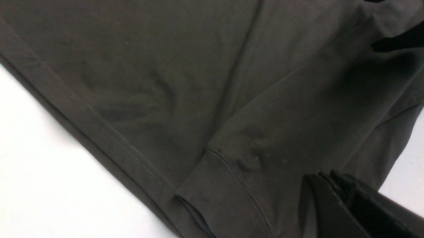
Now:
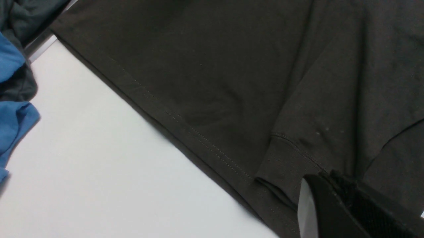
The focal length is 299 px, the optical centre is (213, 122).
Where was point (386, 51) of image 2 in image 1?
[335, 56]
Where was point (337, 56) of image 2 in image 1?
[285, 56]
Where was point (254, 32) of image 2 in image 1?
[196, 12]
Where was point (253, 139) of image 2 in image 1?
[183, 144]
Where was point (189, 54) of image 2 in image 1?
[112, 26]
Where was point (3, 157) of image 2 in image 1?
out of view
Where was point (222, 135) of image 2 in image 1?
[145, 136]
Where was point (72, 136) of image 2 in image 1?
out of view
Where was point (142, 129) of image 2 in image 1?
[38, 119]
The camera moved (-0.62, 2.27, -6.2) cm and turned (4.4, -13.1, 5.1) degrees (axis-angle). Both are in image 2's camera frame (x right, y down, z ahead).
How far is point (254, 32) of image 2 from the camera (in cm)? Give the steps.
In image 1: (196, 12)
Lens distortion: small
With the camera's turn undone = (196, 12) rotated by (-4.4, 13.1, -5.1) degrees = (256, 35)
Shift in y = 35 - 32 = 3 px, too small to triangulate
Depth by eye ≈ 37.8 cm
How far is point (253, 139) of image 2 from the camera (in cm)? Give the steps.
In image 1: (183, 144)
Lens distortion: small
With the camera's turn undone = (183, 144) rotated by (-4.4, 13.1, -5.1) degrees = (255, 167)
Shift in y = 167 - 139 = 28 px
Pixels from centre = 167 - 122 = 45 px
Depth = (focal length · move down - pixels from centre · move ahead) / shift = (299 · 2.27 - 45 · (-6.2)) / 28 = (678.73 - (-279)) / 28 = 957.73 / 28 = 34.2 cm
